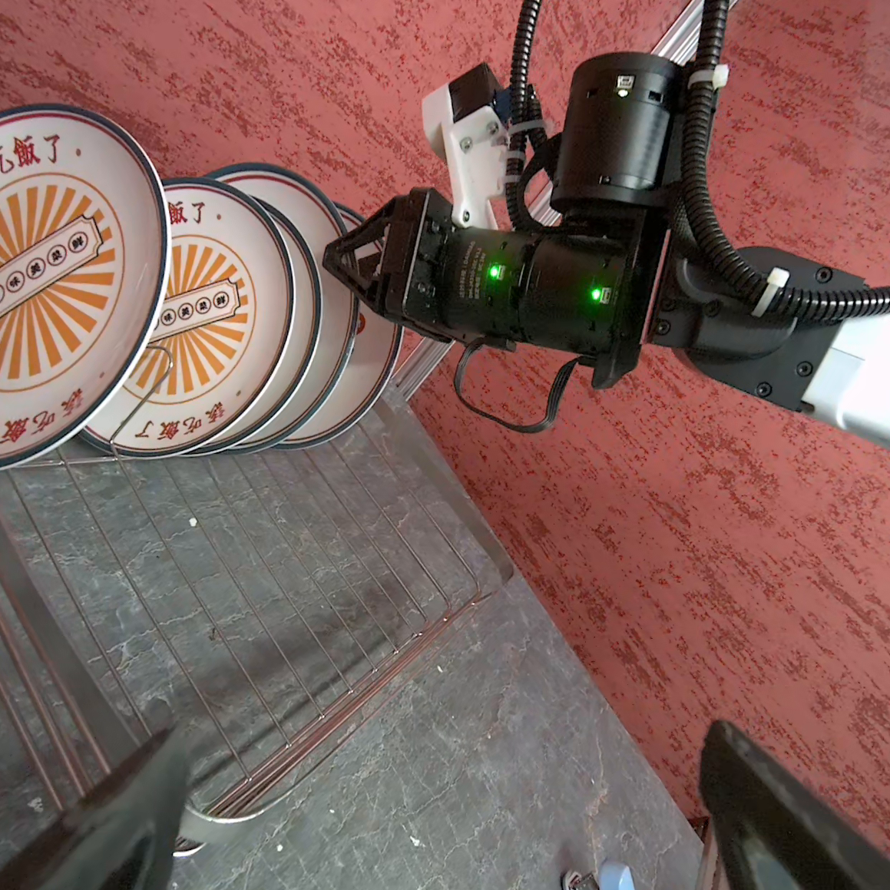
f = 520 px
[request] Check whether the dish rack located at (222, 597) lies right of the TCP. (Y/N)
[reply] N.
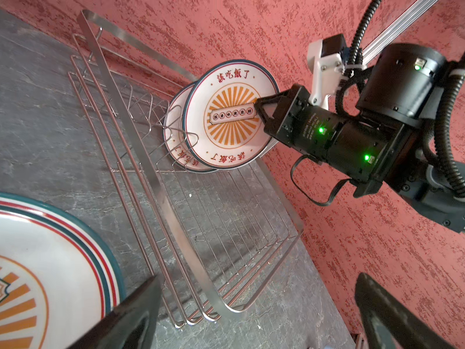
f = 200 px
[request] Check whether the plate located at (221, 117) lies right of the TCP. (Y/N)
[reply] N.
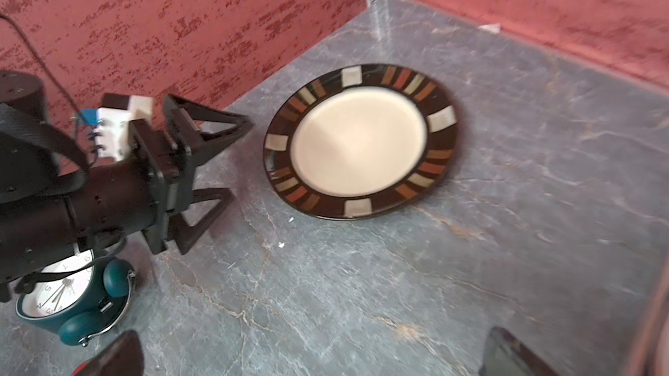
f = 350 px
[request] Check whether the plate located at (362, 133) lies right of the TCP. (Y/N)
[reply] Y.
